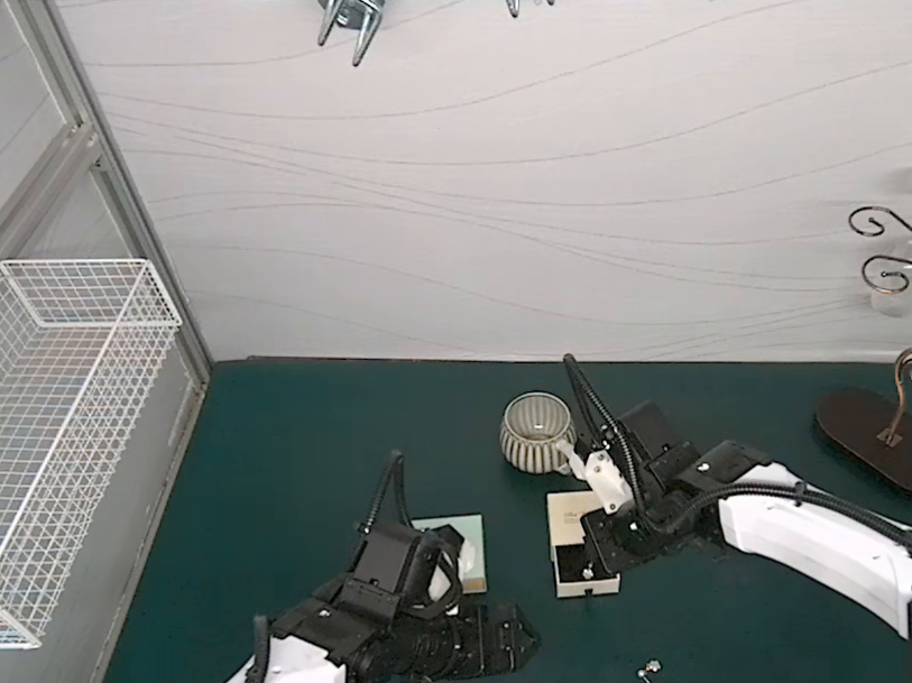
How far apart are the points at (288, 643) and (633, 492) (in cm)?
31.5
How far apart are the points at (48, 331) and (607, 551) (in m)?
0.601
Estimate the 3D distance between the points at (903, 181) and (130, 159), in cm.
94.0
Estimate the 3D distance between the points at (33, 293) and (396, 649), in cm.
51.8
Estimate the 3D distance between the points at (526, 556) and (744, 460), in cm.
41.4
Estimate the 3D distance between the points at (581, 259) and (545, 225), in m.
0.072
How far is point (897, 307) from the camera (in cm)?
109.1
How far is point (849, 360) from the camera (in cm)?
131.2
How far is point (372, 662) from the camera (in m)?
0.613
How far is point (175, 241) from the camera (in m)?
1.084
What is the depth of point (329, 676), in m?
0.570
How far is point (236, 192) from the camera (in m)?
1.047
